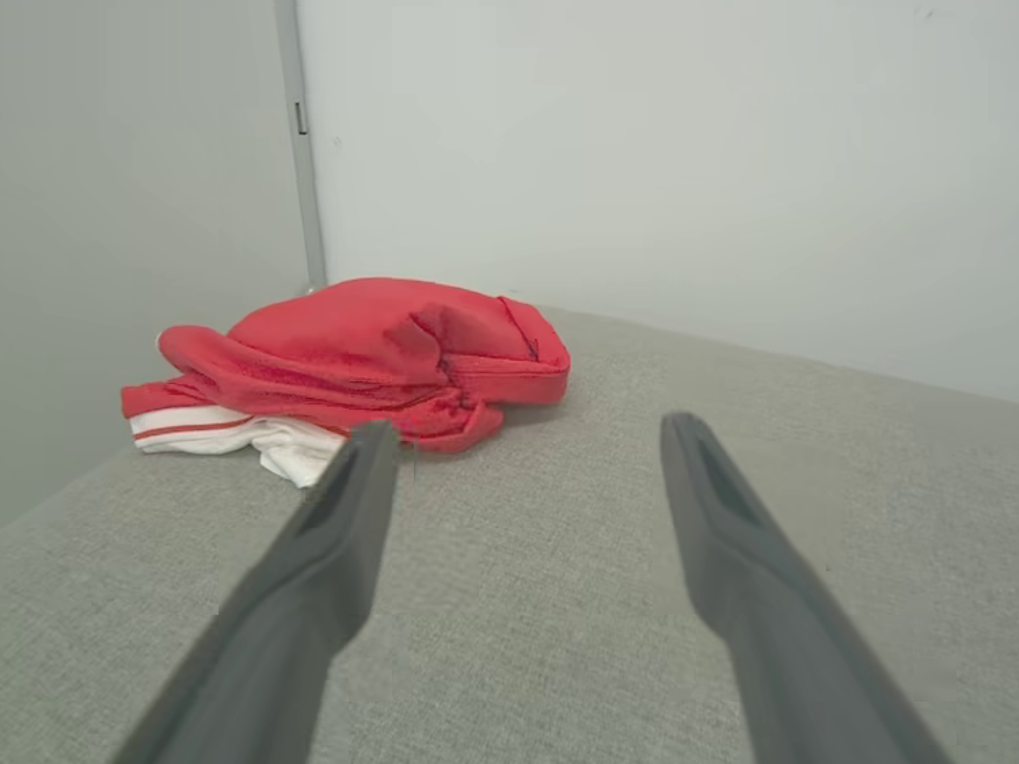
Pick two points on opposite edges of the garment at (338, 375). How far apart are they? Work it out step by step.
Physical size: about 24.6 cm
Opposite edges: (122, 409), (560, 342)
Size in pixels = sqrt((560 - 122)^2 + (409 - 342)^2) = 443 px
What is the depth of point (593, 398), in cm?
40.9
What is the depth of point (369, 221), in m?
0.831
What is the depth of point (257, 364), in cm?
33.5
